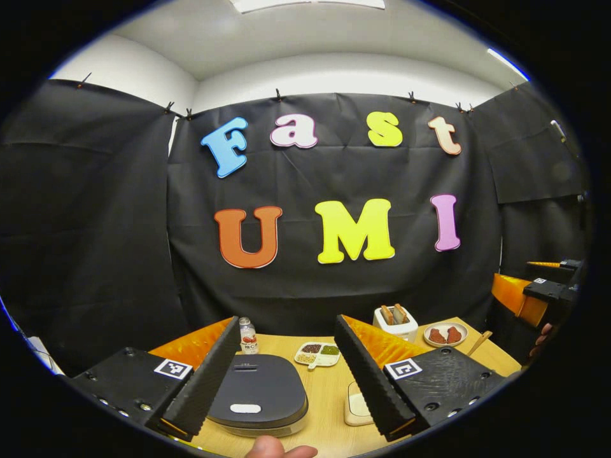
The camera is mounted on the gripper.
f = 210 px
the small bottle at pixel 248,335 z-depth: 53.0 centimetres.
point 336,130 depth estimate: 82.5 centimetres.
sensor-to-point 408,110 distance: 80.1 centimetres.
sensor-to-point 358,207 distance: 82.4 centimetres.
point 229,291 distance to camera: 82.3 centimetres.
